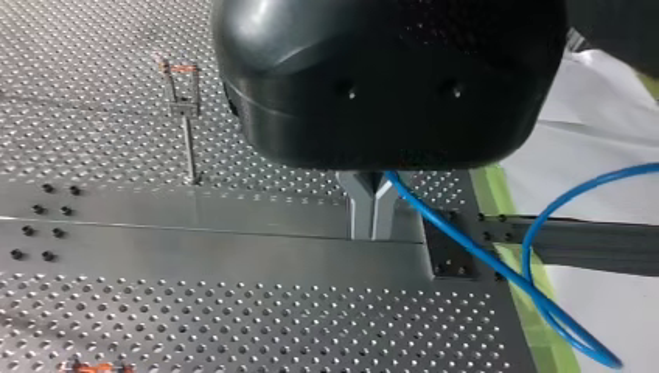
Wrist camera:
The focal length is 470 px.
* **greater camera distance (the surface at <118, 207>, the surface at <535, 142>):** The surface at <535, 142>.
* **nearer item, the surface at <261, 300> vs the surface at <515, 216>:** The surface at <261, 300>.
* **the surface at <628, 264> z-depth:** 24 in.
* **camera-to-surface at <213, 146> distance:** 25 in.
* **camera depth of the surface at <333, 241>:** 22 in.
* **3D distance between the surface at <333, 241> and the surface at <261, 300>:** 4 in.
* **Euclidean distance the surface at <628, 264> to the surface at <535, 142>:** 9 in.
